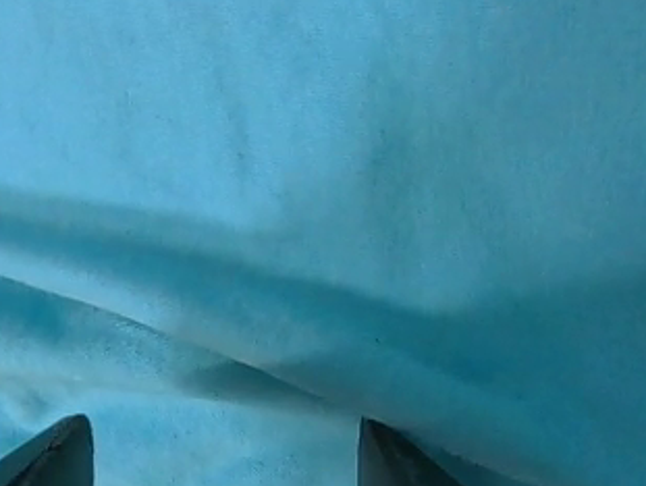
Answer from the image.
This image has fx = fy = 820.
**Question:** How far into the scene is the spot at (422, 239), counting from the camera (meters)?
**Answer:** Around 0.130 m.

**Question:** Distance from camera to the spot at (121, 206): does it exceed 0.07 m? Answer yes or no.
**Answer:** Yes.

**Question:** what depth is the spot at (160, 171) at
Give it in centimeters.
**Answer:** It's about 15.4 cm away.

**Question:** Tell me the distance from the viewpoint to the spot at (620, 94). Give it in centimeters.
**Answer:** I'd say 11.1 cm.

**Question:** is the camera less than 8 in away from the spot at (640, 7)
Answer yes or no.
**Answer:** Yes.

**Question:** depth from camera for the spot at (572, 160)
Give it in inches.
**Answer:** Looks like 4.6 in.

